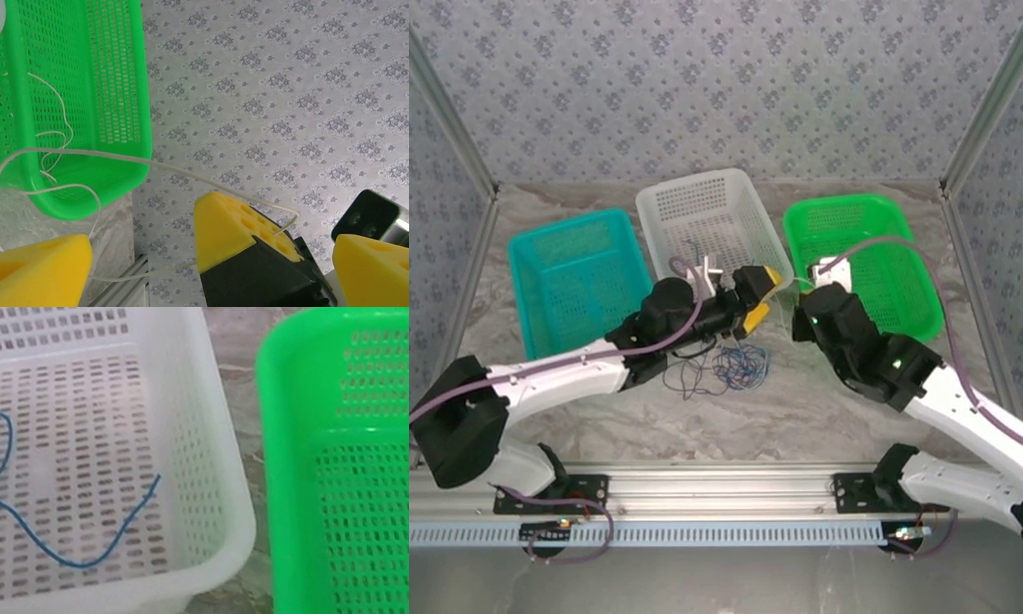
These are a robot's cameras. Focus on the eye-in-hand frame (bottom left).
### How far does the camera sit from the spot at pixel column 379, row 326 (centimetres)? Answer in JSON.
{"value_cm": 40.7}

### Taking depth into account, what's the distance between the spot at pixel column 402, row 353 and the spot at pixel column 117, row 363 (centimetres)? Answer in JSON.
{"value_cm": 24.1}

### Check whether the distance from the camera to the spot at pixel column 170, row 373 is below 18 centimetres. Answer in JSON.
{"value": false}

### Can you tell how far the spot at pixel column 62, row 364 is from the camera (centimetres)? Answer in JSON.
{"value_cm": 52.0}

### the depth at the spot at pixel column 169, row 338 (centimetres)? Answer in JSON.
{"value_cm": 44.5}

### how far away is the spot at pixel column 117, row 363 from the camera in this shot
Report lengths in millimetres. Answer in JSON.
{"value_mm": 518}

